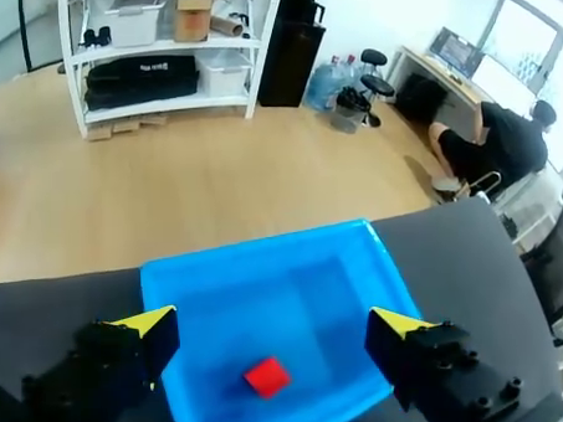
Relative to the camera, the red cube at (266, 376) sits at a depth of 19 cm.
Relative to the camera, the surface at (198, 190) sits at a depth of 124 cm.
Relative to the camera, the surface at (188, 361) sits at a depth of 20 cm.
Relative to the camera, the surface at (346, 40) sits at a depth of 174 cm.
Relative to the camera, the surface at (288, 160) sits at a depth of 153 cm.
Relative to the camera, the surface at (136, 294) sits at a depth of 23 cm.
